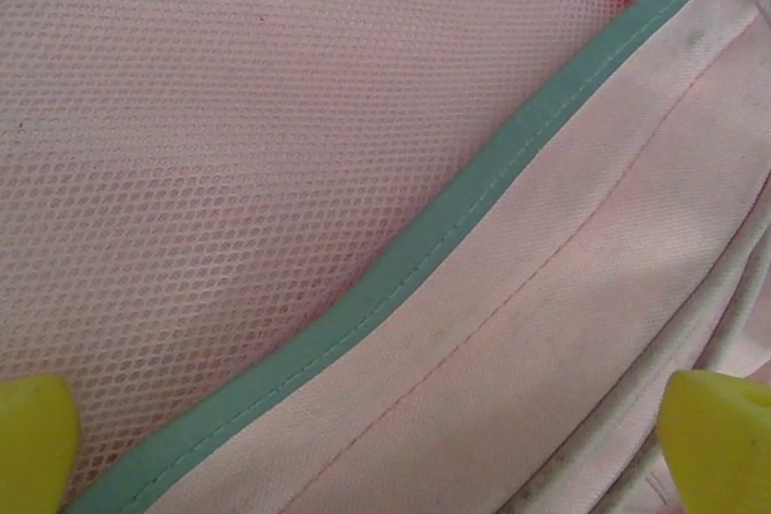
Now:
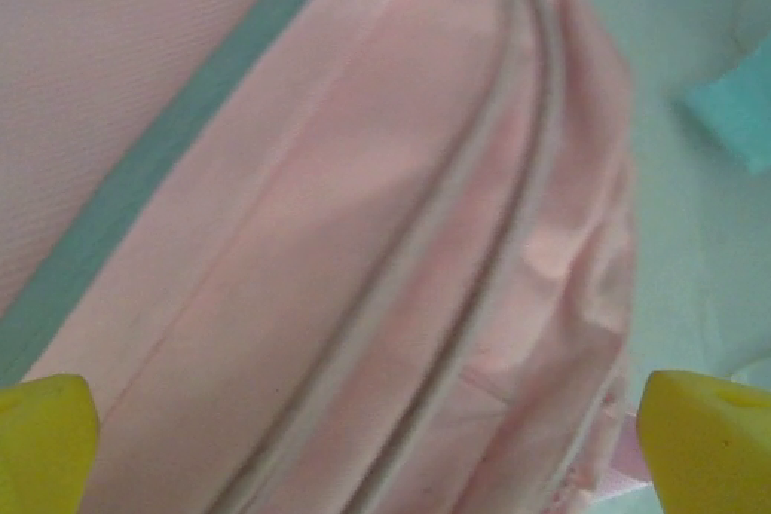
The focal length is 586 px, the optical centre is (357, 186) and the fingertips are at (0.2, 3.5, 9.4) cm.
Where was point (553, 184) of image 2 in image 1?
[759, 298]
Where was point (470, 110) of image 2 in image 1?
[746, 211]
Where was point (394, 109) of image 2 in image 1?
[687, 188]
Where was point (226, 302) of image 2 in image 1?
[517, 333]
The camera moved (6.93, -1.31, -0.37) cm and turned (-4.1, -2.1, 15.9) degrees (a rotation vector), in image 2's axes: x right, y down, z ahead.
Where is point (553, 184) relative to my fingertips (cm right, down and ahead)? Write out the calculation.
Same point in image 1: (759, 298)
Lens distortion: small
Without the rotation = (759, 298) rotated by (4.1, 2.1, -15.9) degrees = (799, 139)
Disparity in x = 799 - 553 = 246 px
Pixels from centre = 799 - 357 = 442 px
Depth = (focal length * move right - pixels from centre * move ahead) / disparity = (586 * 6.93 - 442 * (-0.37)) / 246 = (4060.98 - (-163.54)) / 246 = 4224.52 / 246 = 17.2 cm
Right of the camera = (x - centre x) * depth / focal length = (553 - 357) * 17.2 / 586 = 5.8 cm
Down from the camera = (y - centre y) * depth / focal length = (184 - 186) * 17.2 / 586 = -0.1 cm
From the fingertips = (right, down, depth) - fingertips = (5.8, -0.1, 17.2) - (0.2, 3.5, 9.4) = (5.6, -3.6, 7.8) cm
Would the fingertips close on that exact spot? no
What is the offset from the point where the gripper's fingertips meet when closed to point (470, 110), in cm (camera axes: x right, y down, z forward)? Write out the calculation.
Same point in image 1: (746, 211)
Lens distortion: small
Without the rotation = (746, 211) rotated by (4.1, 2.1, -15.9) degrees = (766, 56)
Disparity in x = 766 - 470 = 296 px
Pixels from centre = 766 - 357 = 409 px
Depth = (focal length * move right - pixels from centre * move ahead) / disparity = (586 * 6.93 - 409 * (-0.37)) / 296 = (4060.98 - (-151.33)) / 296 = 4212.31 / 296 = 14.2 cm
Right of the camera = (x - centre x) * depth / focal length = (470 - 357) * 14.2 / 586 = 2.7 cm
Down from the camera = (y - centre y) * depth / focal length = (110 - 186) * 14.2 / 586 = -1.8 cm
From the fingertips = (right, down, depth) - fingertips = (2.7, -1.8, 14.2) - (0.2, 3.5, 9.4) = (2.5, -5.3, 4.8) cm
Would the fingertips close on that exact spot? no
